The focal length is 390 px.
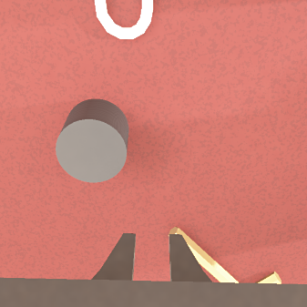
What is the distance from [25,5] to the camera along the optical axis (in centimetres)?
19.0

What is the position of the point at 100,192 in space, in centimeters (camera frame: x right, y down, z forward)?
(-3.3, 2.4, 23.9)

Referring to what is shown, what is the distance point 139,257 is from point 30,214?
0.258 feet

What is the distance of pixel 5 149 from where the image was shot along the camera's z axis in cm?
22.4

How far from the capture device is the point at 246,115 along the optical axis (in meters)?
0.218

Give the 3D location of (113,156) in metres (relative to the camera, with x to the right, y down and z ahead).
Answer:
(-0.020, 0.001, 0.194)

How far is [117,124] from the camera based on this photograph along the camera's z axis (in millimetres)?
194

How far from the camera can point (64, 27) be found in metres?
0.195

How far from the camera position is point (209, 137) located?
0.734 ft

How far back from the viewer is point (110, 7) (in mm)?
191

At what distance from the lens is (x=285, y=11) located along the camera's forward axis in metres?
0.194

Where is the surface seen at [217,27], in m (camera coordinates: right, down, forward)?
(0.031, -0.062, 0.196)

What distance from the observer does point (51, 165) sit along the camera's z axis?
23.0 cm
